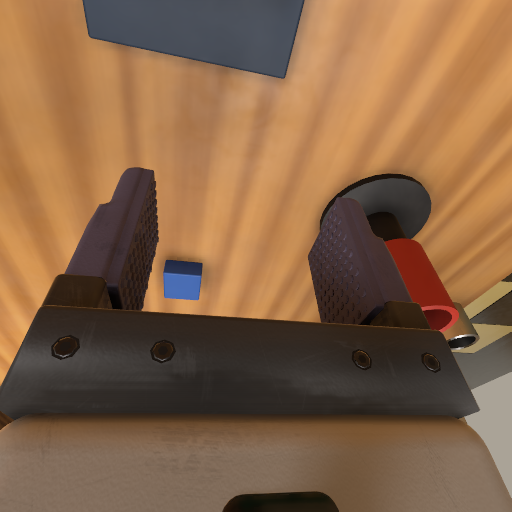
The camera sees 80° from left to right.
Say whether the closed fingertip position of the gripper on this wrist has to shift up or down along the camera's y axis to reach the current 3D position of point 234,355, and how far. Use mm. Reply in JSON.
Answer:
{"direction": "down", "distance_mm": 36}

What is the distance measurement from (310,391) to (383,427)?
1.6 centimetres

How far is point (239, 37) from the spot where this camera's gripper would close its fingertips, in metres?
0.141

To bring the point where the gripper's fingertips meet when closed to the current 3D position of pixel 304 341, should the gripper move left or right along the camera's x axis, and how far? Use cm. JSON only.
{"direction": "right", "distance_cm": 1.7}

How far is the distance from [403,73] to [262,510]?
0.893ft

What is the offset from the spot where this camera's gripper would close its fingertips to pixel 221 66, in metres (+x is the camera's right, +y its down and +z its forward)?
(-0.019, -0.119, 0.086)

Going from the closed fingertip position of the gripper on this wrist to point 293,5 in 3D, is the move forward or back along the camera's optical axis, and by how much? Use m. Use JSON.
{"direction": "forward", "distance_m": 0.054}

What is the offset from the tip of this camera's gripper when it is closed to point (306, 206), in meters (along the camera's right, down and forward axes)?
(0.059, -0.036, 0.187)

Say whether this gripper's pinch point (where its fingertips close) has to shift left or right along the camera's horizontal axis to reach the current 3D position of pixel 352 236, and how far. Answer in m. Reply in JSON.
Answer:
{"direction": "right", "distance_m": 0.040}

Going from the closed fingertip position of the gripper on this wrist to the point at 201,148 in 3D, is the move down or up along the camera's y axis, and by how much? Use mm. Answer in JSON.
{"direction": "up", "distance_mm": 77}

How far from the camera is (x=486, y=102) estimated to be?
0.800ft

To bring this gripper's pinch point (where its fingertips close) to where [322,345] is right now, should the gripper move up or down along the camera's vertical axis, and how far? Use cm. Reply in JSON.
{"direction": "down", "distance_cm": 3.6}

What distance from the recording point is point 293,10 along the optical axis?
18.6 centimetres

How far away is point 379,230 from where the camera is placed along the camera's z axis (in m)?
0.294

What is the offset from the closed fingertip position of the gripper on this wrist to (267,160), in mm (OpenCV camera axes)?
(16, -71, 144)

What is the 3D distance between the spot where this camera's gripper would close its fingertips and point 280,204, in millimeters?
190

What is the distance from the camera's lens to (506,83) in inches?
9.19

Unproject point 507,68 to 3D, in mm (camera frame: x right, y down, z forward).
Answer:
(187, -140, 225)

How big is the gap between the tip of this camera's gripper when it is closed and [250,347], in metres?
0.075

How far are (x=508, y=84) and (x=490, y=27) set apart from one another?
5.1cm
